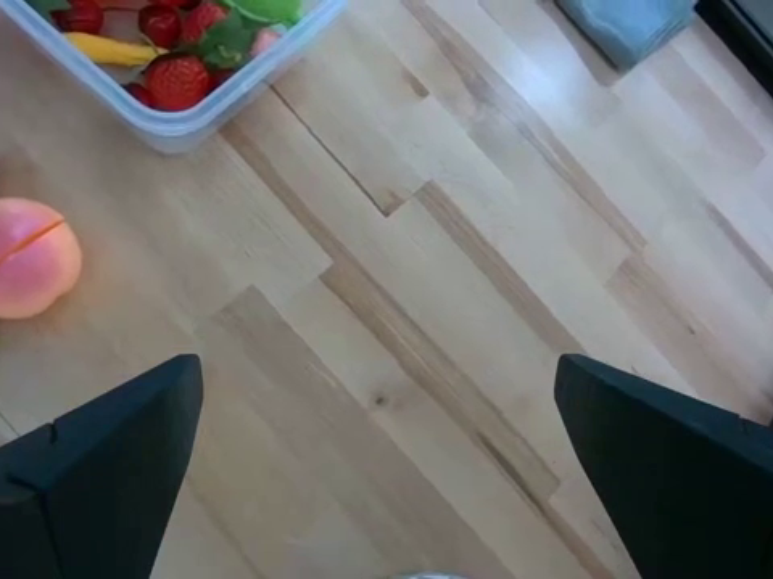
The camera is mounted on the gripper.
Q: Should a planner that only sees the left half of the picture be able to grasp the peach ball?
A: yes
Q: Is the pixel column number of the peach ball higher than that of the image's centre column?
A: no
